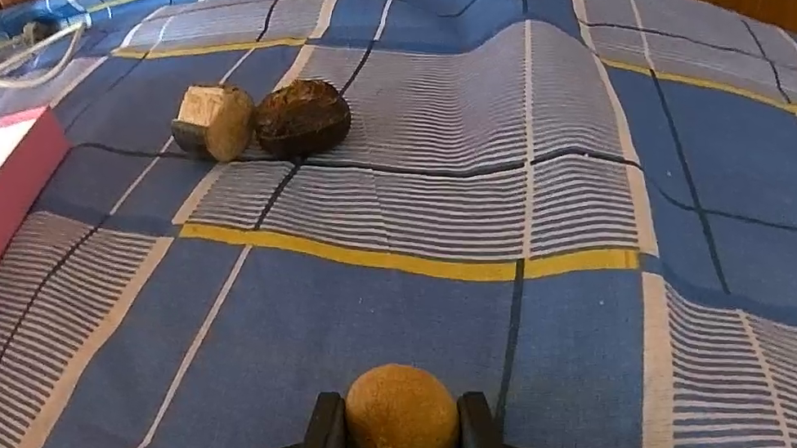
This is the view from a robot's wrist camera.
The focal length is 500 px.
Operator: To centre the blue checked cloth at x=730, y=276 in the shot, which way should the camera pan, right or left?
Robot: right
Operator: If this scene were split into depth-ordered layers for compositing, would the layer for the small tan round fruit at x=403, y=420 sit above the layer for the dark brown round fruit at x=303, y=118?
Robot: yes
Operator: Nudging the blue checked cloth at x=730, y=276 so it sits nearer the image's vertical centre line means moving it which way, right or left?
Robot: left
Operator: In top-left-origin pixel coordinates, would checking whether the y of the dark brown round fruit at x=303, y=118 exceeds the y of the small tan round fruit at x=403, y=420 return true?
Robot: no
